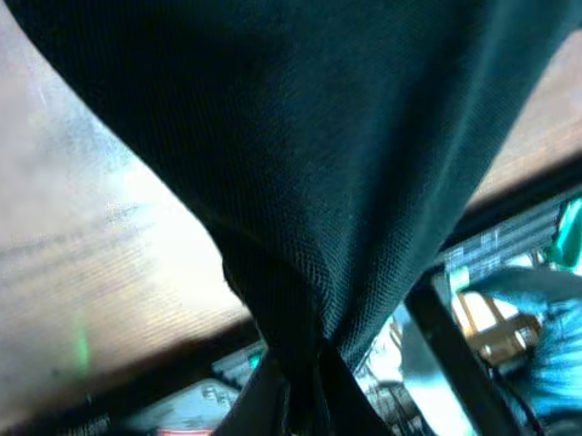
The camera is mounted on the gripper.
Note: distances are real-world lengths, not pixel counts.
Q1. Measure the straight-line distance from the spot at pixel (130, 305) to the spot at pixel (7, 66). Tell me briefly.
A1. Roughly 5.5in.

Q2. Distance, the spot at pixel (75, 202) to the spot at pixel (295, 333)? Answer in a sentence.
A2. I'd say 4.6in.

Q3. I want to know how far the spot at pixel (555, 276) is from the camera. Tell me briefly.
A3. 39.2in, roughly.

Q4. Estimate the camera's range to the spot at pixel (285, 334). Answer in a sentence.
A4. I'd say 3.8in.

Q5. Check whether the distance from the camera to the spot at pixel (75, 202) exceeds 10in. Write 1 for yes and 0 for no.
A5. 0

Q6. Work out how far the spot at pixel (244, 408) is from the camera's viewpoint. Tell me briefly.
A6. Around 2.4in.

